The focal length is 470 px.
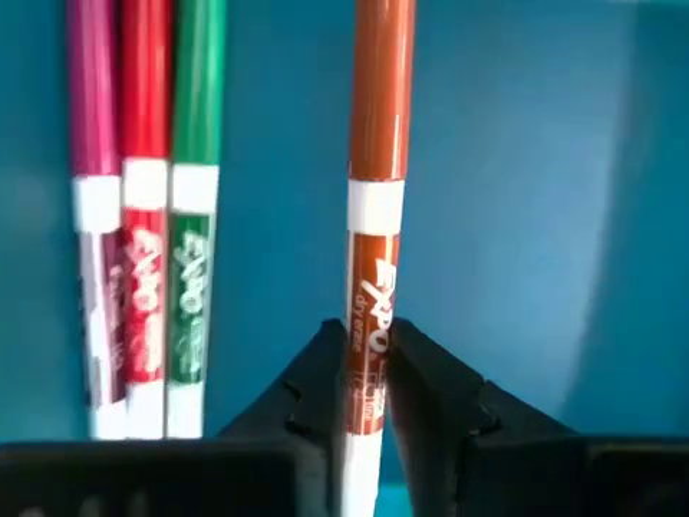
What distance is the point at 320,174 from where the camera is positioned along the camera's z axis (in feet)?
0.43

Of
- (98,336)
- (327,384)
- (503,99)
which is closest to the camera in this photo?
(327,384)

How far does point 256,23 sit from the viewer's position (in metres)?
0.12

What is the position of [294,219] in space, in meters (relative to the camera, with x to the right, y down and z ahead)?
(-0.014, -0.011, 0.133)

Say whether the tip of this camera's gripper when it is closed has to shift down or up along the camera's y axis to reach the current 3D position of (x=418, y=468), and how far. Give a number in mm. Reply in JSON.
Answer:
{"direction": "down", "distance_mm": 18}

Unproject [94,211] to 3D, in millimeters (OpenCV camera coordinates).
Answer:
(-59, -11, 108)

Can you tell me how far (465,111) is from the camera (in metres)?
0.14

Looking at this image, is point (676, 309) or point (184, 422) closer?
point (184, 422)

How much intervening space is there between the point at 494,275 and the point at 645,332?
0.07 m

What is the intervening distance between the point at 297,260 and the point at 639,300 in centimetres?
12.5

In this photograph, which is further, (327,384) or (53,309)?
(53,309)

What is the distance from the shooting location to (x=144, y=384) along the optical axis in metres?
0.12

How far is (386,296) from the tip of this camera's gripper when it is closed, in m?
0.02

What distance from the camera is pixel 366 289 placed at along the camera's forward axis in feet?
0.30

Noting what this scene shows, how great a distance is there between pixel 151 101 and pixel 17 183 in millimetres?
42

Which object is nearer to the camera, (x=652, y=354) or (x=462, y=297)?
(x=462, y=297)

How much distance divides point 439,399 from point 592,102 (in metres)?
0.12

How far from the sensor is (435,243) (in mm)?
146

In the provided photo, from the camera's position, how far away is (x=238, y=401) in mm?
141

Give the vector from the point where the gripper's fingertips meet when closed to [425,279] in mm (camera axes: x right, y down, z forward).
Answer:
(19, -12, 38)

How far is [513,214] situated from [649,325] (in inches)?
2.91

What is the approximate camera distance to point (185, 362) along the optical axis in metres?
0.12

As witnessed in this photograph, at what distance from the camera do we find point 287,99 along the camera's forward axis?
0.12 meters

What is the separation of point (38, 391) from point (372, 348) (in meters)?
0.10

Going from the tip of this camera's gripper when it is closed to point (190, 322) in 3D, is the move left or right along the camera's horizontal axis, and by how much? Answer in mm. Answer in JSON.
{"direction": "left", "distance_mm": 47}

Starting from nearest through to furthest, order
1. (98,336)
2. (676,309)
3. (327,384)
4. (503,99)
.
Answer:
1. (327,384)
2. (98,336)
3. (503,99)
4. (676,309)

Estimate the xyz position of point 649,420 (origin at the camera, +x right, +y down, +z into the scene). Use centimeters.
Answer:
(11.9, 6.3, 18.5)
